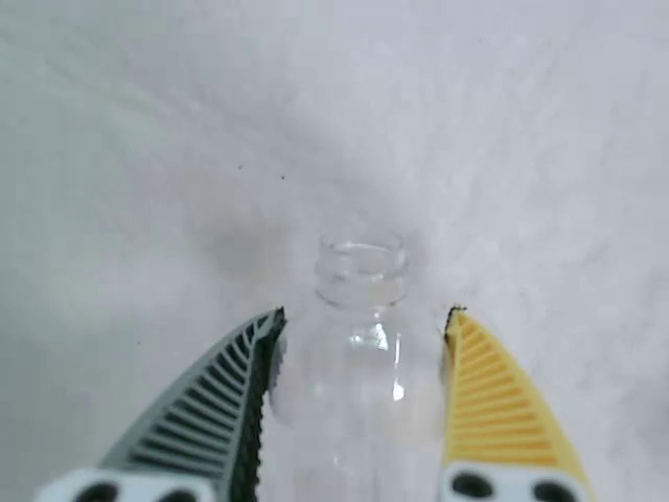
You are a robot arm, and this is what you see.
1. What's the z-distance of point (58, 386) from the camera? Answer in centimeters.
Approximately 14.5cm
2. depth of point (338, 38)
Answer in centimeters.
Approximately 12.7cm
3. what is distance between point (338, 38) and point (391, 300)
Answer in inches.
Approximately 2.8in
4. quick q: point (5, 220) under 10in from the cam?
Yes
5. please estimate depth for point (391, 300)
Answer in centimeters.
Approximately 12.6cm
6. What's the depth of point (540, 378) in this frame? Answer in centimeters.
Approximately 14.2cm
